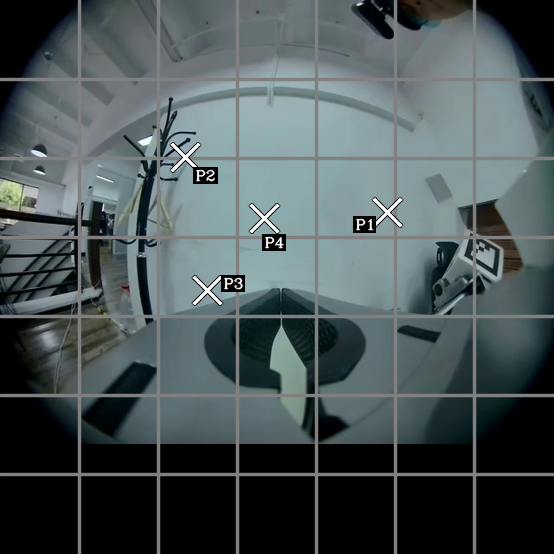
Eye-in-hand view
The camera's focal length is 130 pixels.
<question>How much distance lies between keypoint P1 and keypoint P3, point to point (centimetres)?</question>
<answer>about 113.2 cm</answer>
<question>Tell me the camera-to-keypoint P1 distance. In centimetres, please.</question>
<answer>about 64.7 cm</answer>
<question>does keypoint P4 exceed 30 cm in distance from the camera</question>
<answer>yes</answer>
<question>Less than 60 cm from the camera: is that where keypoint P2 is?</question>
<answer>no</answer>
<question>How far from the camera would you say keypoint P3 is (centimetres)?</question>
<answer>about 62.8 cm</answer>
